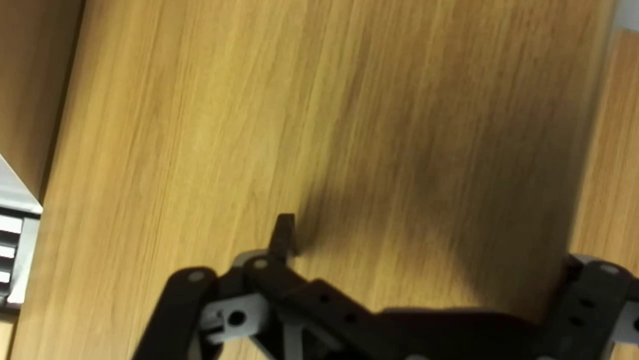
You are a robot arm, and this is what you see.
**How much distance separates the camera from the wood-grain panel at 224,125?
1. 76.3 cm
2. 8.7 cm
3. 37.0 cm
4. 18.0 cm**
4. 18.0 cm

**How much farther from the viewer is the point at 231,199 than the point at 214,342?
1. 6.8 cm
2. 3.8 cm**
1. 6.8 cm

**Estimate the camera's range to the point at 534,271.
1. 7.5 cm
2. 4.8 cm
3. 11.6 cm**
3. 11.6 cm

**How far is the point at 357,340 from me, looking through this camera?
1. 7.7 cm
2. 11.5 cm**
1. 7.7 cm

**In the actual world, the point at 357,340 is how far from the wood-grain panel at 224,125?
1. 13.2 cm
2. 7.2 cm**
1. 13.2 cm

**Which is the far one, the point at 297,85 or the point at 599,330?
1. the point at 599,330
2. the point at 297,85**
2. the point at 297,85

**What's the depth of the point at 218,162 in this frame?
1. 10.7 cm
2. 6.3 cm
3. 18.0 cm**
3. 18.0 cm

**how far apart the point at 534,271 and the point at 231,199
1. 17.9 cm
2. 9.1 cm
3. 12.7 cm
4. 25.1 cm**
3. 12.7 cm

